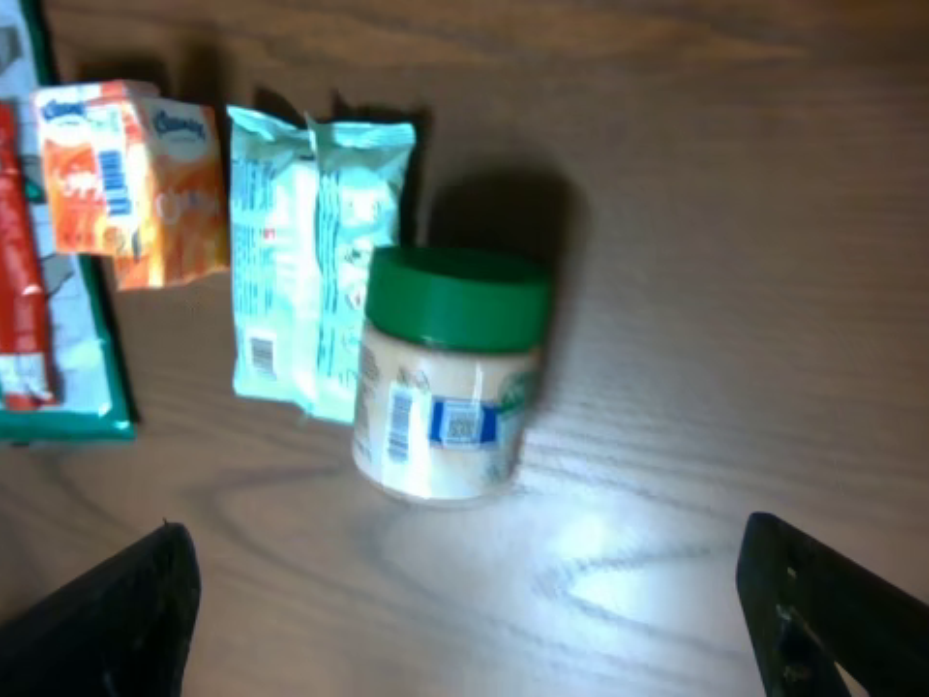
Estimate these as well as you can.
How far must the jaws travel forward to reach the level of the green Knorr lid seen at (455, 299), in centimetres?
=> 11.8
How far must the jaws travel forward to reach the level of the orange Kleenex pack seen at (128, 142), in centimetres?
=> 17.4
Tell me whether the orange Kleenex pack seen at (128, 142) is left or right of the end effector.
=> left
